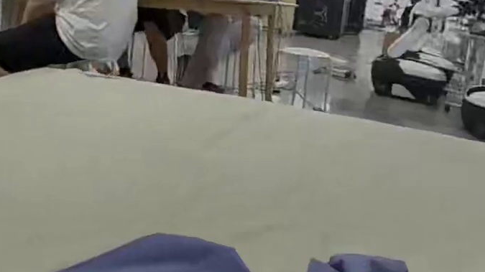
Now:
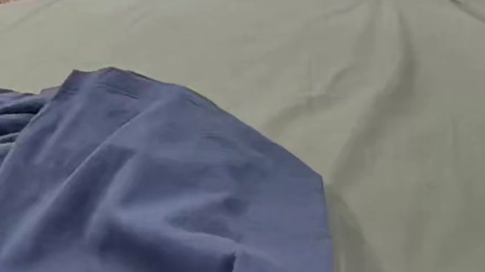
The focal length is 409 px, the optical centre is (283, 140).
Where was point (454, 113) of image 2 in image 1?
out of view
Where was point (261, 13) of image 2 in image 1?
[451, 182]
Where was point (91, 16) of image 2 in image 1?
[309, 144]
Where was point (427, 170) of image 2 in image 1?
out of view
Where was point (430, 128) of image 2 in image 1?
out of view
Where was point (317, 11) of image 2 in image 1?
out of view
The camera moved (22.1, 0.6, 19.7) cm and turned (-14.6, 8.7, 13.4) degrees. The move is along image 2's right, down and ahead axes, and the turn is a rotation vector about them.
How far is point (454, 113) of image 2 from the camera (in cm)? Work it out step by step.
Match in image 1: out of view, so can't triangulate
Depth ≈ 31.1 cm
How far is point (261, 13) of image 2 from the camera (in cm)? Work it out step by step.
Match in image 1: (451, 182)
Lens distortion: too large to triangulate
Depth ≈ 55.8 cm
